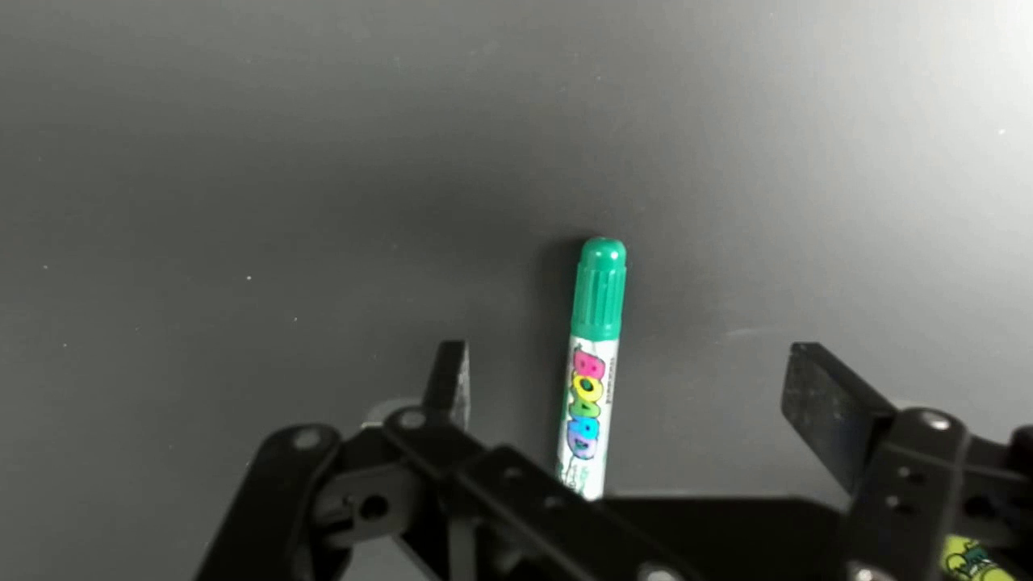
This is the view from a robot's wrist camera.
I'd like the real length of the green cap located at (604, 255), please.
34 millimetres.
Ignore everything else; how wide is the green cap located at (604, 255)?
16 millimetres.
